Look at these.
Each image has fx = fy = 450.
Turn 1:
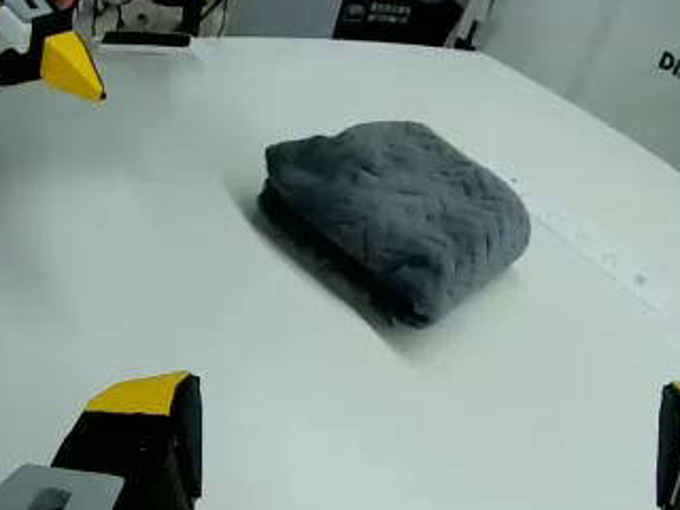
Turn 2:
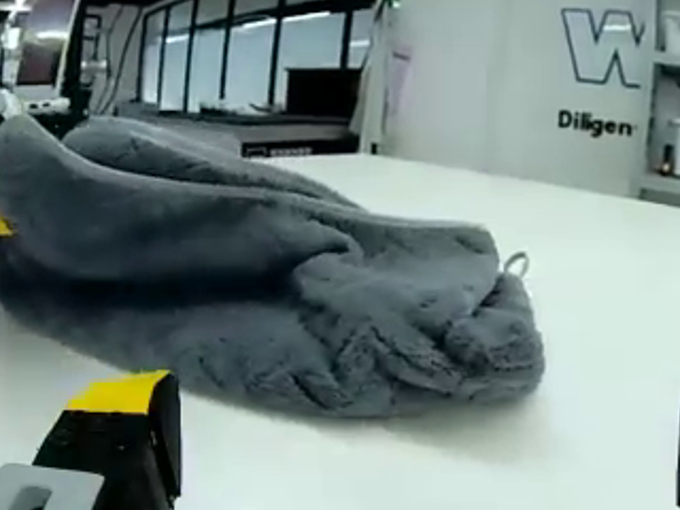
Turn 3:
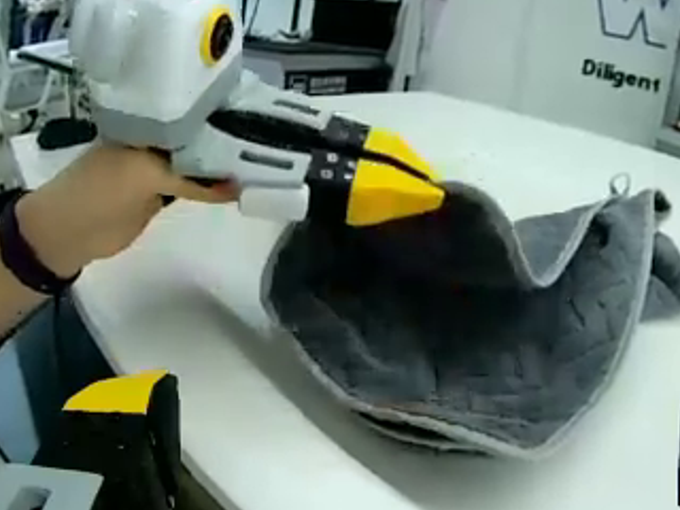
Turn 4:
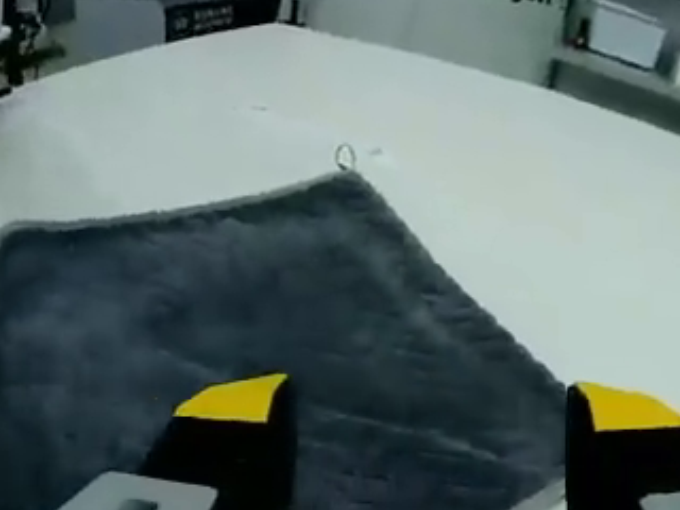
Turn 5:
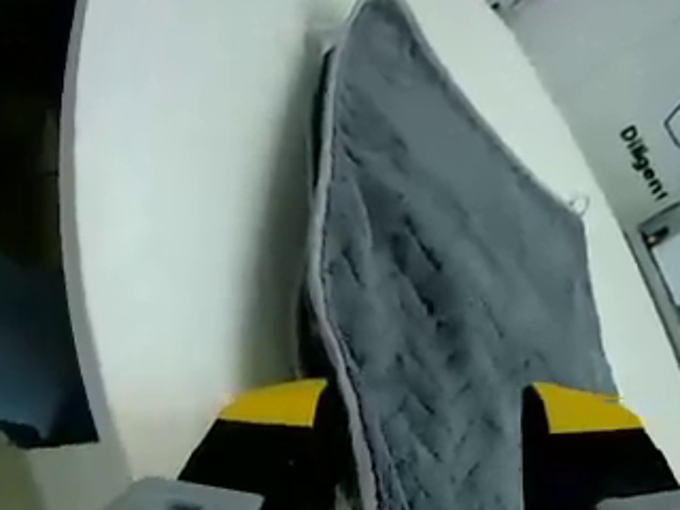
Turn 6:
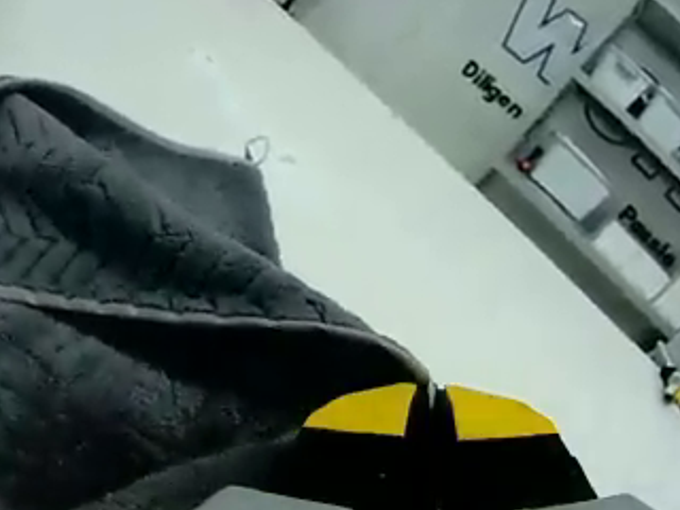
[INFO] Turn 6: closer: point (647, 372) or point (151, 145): Point (151, 145).
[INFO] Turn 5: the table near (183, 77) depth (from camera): 0.17 metres.
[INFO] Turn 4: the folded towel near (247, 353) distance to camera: 0.28 metres.
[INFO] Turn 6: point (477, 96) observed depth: 2.45 metres.
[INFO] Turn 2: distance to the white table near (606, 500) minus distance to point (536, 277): -0.25 metres.
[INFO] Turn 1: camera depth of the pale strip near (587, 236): 0.46 metres.
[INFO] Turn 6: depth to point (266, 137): 0.50 metres.
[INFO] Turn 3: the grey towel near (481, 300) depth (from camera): 0.25 metres.
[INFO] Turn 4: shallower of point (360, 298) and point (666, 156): Point (360, 298).
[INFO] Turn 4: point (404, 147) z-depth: 0.57 metres.
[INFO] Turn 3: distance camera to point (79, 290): 0.28 metres.
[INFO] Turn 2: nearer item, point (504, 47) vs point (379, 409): Point (379, 409).
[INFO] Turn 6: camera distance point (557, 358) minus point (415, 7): -1.86 metres.
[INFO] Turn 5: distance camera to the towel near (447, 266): 0.21 metres.
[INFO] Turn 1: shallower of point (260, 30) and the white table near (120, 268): The white table near (120, 268).
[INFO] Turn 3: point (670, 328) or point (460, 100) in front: Point (670, 328).
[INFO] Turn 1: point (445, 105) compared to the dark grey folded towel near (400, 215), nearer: The dark grey folded towel near (400, 215).
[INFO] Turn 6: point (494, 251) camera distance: 0.71 metres.
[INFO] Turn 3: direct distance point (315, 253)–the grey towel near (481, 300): 0.10 metres.
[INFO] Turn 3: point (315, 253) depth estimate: 0.26 metres.
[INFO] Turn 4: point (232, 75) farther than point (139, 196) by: 0.33 metres.
